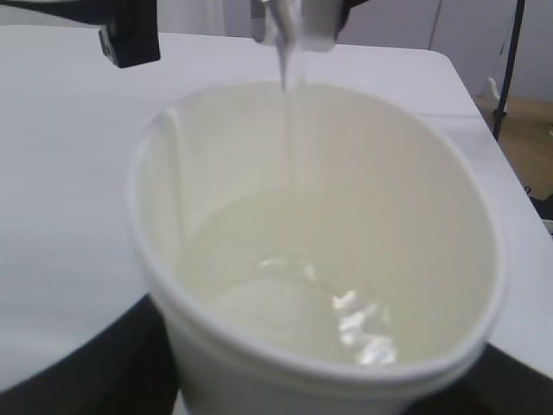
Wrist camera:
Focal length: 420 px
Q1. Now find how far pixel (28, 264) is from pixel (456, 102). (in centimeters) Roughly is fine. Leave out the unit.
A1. 36

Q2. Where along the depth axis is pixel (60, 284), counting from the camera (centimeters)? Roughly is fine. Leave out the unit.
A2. 22

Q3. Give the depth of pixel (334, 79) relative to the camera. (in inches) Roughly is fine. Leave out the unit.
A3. 17

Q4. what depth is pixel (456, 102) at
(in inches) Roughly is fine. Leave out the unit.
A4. 15

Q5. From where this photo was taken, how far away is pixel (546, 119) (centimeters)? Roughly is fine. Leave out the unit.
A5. 136

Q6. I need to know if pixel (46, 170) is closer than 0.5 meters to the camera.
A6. yep

